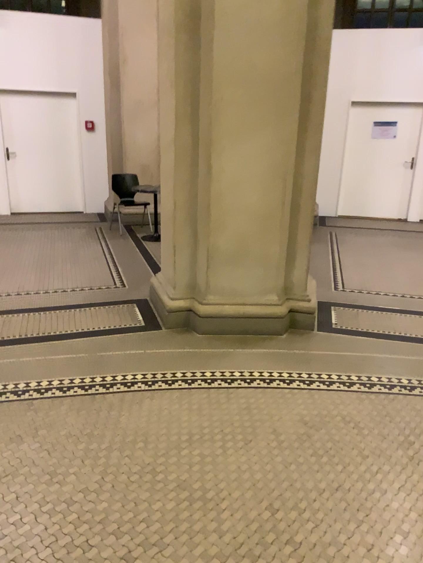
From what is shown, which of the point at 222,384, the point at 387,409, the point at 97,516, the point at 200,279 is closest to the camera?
the point at 97,516

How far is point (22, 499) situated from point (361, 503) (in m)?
1.42

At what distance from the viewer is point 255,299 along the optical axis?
11.8 feet

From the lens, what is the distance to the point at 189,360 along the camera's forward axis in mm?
3059

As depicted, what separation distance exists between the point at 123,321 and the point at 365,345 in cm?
187

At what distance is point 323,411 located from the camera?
2.61m

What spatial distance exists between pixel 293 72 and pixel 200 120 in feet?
2.28

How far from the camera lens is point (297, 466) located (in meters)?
2.17

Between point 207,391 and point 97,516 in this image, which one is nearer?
point 97,516

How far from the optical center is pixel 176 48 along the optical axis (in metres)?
3.21

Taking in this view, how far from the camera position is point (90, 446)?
7.45 feet

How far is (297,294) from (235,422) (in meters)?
1.50

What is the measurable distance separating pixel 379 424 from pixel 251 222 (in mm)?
1612

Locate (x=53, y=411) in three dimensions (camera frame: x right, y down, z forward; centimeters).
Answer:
(-87, 75, 256)

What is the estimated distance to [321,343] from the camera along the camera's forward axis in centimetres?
347

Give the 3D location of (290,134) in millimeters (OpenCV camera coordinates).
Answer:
(560, -987, 3246)

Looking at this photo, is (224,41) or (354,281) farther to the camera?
(354,281)

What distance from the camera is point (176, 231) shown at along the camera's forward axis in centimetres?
362

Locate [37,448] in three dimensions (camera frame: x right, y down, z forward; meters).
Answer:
(-0.84, 0.84, 2.25)

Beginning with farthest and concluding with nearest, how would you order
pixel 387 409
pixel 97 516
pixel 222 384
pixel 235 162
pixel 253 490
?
pixel 235 162
pixel 222 384
pixel 387 409
pixel 253 490
pixel 97 516

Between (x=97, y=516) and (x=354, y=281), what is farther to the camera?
(x=354, y=281)

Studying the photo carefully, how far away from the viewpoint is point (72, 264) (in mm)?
4949

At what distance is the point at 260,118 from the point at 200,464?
2.23m
